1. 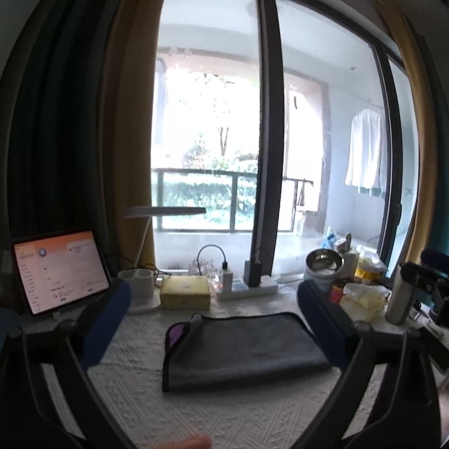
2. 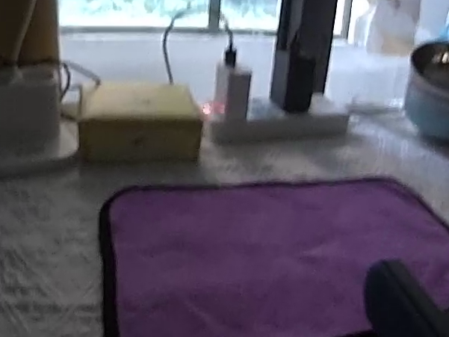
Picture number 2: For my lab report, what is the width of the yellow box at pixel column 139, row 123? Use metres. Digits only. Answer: 0.118
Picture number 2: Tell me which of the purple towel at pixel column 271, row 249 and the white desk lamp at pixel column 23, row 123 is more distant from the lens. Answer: white desk lamp
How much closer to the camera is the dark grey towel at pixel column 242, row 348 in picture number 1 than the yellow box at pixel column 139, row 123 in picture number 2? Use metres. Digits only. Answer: 0.083
